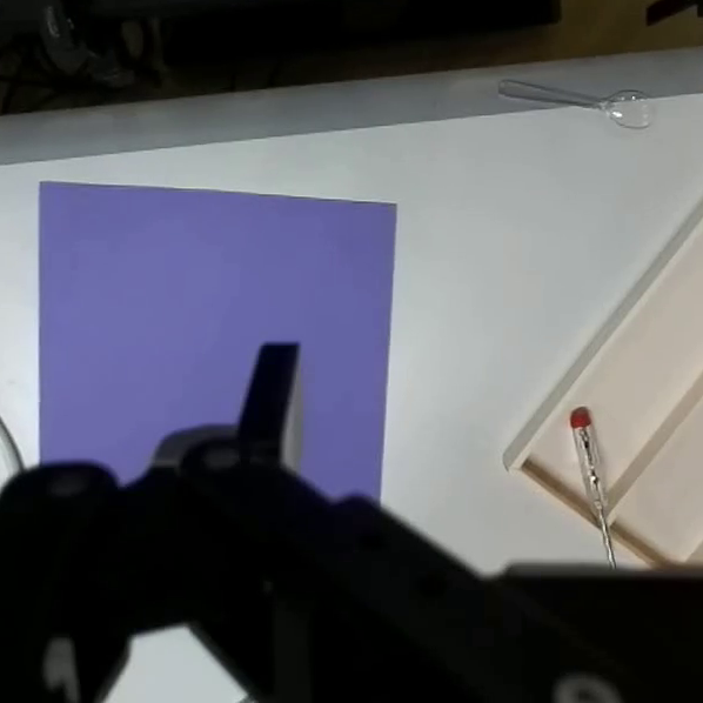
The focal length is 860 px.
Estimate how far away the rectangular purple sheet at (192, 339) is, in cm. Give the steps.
Real span: about 25.8 cm
Edges: (40, 330), (387, 351)
Span in pixels = sqrt((387 - 40)^2 + (351 - 330)^2) = 348 px
Distance = focal length * real span / span in pixels = 860 * 25.8 / 348 = 63.8 cm
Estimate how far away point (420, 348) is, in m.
0.66
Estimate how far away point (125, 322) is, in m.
0.64
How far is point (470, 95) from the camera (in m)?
0.64
